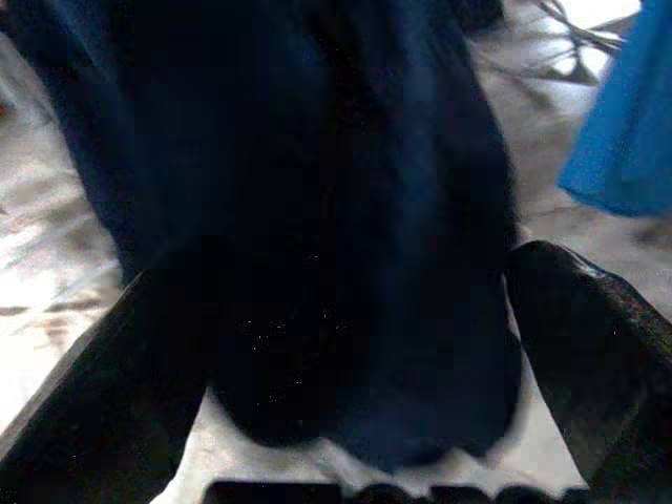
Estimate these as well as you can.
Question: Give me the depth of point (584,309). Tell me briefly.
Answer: Around 0.072 m.

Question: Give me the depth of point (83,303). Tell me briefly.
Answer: Around 0.923 m.

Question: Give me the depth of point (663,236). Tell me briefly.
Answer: Around 0.878 m.

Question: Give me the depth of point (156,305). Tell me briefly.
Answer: Around 0.069 m.

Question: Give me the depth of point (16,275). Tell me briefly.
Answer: Around 1.010 m.

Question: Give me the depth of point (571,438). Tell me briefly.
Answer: Around 0.073 m.

